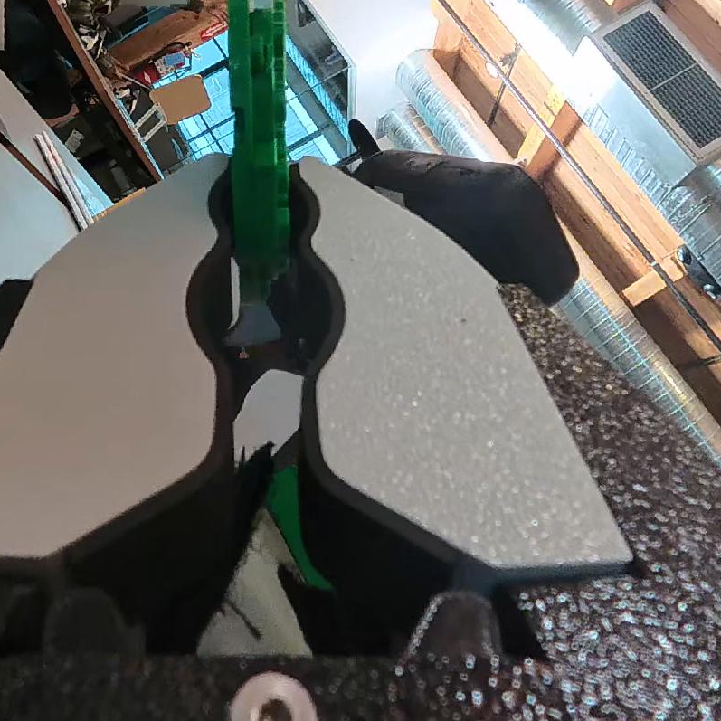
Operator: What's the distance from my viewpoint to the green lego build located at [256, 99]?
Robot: That's 10.2 centimetres.
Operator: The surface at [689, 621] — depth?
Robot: Close to 6.9 centimetres.
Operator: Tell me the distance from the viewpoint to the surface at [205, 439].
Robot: Estimated at 7.5 centimetres.
